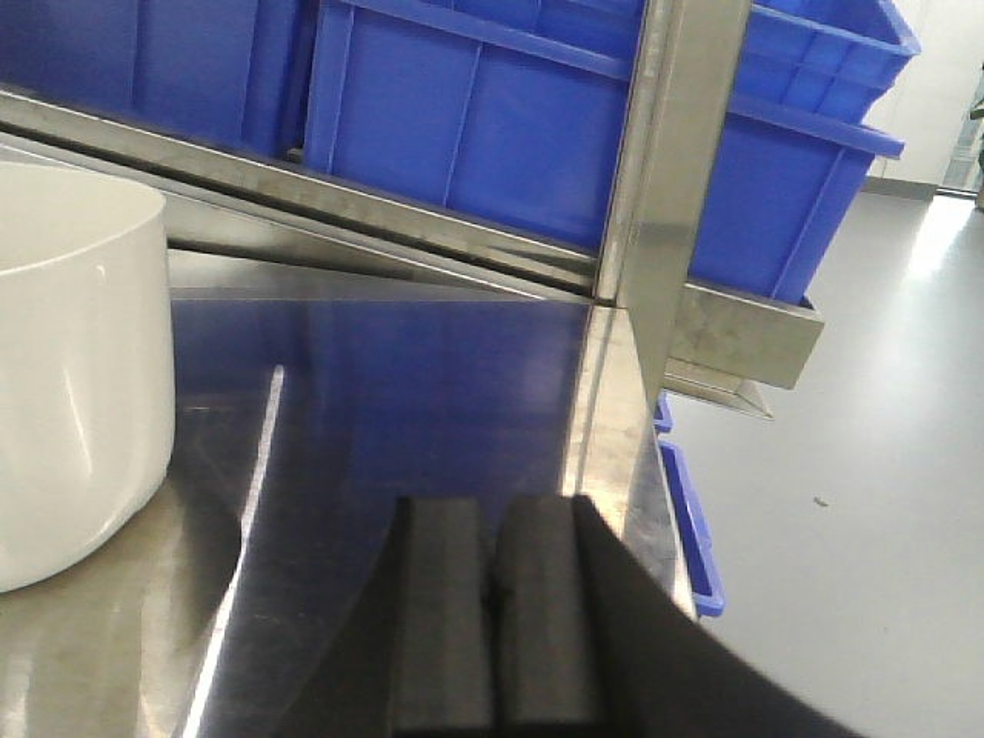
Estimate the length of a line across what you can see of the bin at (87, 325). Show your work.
Real size ≈ 14.3 cm
Opposite edges: (87, 172), (87, 555)
Size in pixels = 555 - 172 = 383 px
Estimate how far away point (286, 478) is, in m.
0.340
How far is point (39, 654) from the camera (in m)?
0.241
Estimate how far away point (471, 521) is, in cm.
10.0
